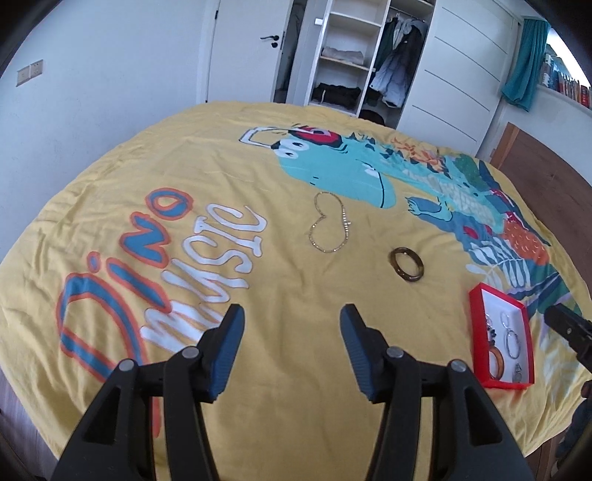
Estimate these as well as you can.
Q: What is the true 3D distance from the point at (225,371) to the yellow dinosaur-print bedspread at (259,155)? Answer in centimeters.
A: 55.7
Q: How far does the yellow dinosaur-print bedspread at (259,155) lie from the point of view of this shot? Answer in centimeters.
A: 55.0
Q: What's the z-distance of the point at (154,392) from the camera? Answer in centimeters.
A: 6.0
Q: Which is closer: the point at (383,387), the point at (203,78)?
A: point at (383,387)
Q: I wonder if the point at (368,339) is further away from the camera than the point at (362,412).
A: no
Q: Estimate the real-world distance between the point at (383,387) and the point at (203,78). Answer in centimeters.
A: 252.1
